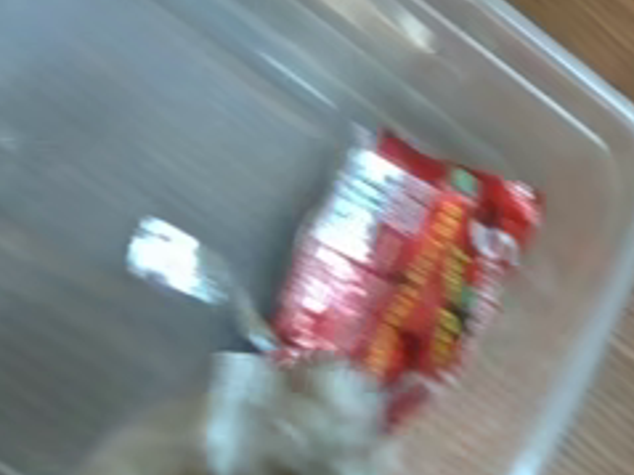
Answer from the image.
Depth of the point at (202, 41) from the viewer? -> Approximately 12.2 in.
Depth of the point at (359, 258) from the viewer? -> Approximately 11.0 in.
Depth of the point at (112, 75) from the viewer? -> Approximately 11.8 in.
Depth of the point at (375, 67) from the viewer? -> Approximately 12.3 in.
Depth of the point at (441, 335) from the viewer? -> Approximately 10.9 in.
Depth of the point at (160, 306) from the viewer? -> Approximately 11.4 in.
